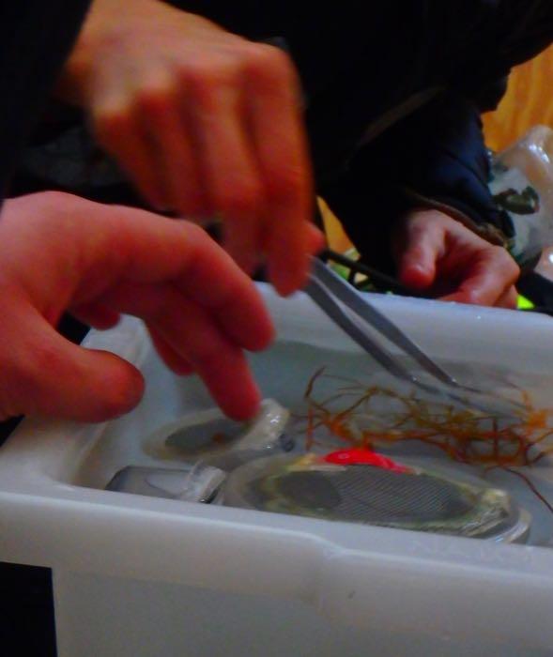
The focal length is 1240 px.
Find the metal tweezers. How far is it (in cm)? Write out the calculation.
Position in the image: (360, 331)
Opposite edges: (309, 281), (517, 416)
Apparent size = sqrt((517 - 309)^2 + (416 - 281)^2) = 248 px
Actual size: about 10.5 cm
Distance from the camera = focal length * actual size / apparent size = 1240 * 10.5 / 248 = 52.5 cm
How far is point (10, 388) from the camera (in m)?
0.40
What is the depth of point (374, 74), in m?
0.68
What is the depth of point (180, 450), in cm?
47.5
